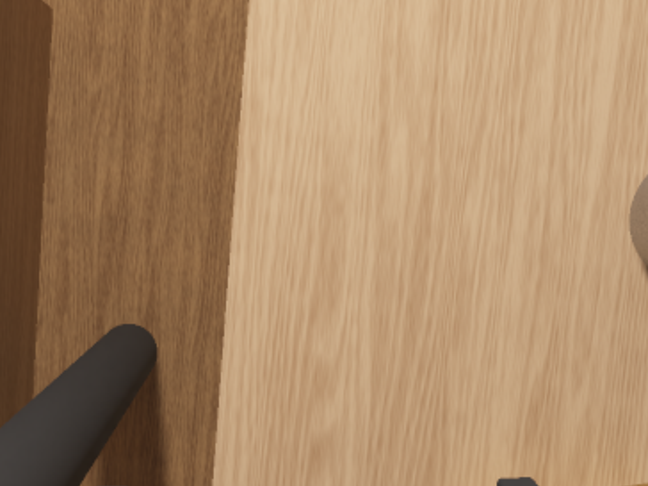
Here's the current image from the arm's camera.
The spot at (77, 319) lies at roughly 122.6 centimeters from the camera.
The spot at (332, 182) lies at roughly 33.9 centimeters from the camera.
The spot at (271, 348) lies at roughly 34.0 centimeters from the camera.
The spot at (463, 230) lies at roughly 34.4 centimeters from the camera.
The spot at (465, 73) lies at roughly 34.1 centimeters from the camera.
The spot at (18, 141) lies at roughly 106.9 centimeters from the camera.
